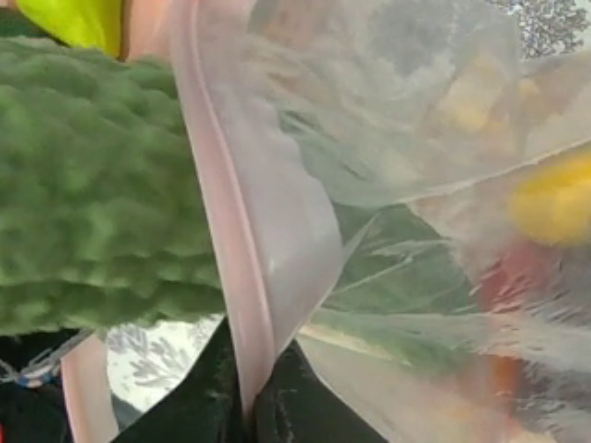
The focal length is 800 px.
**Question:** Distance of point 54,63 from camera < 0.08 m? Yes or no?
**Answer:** No

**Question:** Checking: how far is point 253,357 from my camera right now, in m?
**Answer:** About 0.110 m

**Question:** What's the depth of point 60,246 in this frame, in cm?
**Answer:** About 10.8 cm

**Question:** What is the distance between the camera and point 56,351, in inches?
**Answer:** About 9.1 in

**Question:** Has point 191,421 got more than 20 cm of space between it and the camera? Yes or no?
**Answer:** No

